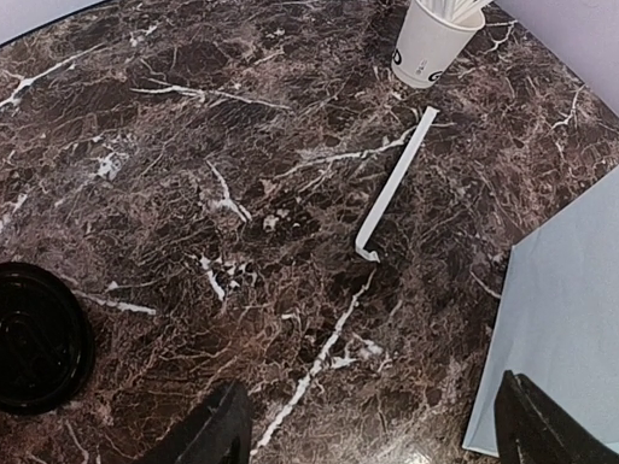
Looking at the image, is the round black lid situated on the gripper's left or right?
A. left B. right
A
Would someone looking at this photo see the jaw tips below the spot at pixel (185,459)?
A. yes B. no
B
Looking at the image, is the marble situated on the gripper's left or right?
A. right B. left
B
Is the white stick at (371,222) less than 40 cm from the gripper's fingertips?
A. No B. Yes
B
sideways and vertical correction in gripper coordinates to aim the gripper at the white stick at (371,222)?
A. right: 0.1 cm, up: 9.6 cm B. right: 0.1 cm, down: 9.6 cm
B
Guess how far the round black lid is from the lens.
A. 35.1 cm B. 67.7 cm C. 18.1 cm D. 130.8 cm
C
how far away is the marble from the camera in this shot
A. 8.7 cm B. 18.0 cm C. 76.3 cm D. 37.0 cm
D
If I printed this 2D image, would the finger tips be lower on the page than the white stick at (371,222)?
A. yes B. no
A
